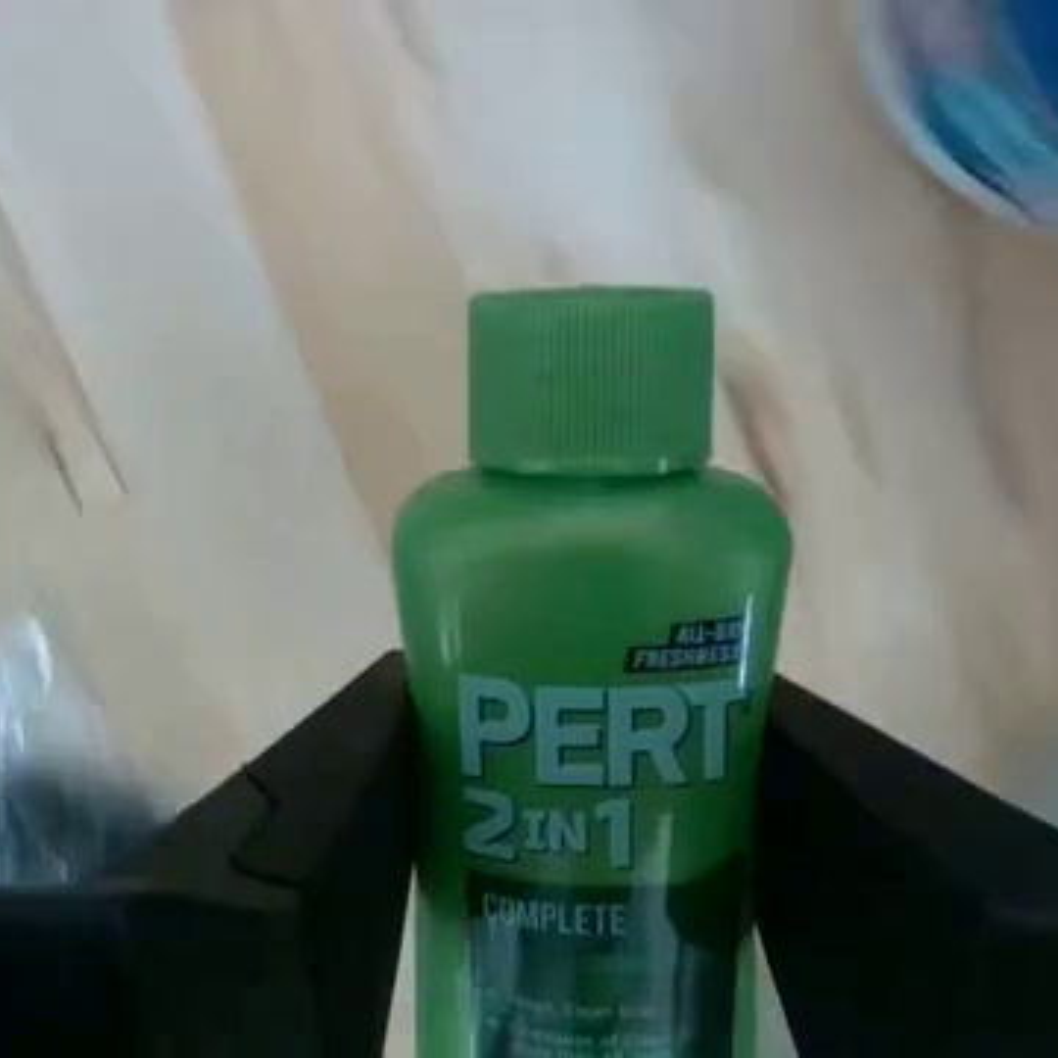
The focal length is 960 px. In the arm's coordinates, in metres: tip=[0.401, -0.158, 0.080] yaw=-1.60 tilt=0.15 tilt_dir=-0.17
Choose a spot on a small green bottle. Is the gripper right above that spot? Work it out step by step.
Small green bottle: pixel (592, 780)
Spot straight below the gripper: (574, 697)
Gap right in the picture ≈ -0.002 m
Gap up in the picture ≈ 0.005 m (measured in the arm's xy plane; from this camera angle, the point appears below the landing spot)
Picture right, in the arm's axes = (cos(yaw), sin(yaw)) = (cos(-1.60), sin(-1.60)) = (-0.029, -1.000)
Picture up, in the arm's axes = (-sin(yaw), cos(yaw)) = (1.000, -0.029)
Move = gap right · picture right + gap up · picture up = -0.002 · (-0.029, -1.000) + 0.005 · (1.000, -0.029) = (0.005, 0.002) m
Target = tip + move = (0.401, -0.158) + (0.005, 0.002) = (0.406, -0.156) m
Distance to move = √(0.005² + 0.002²) = 0.005 m
Lined up (within 0.02 m)? 0.005 < 0.02, so yes
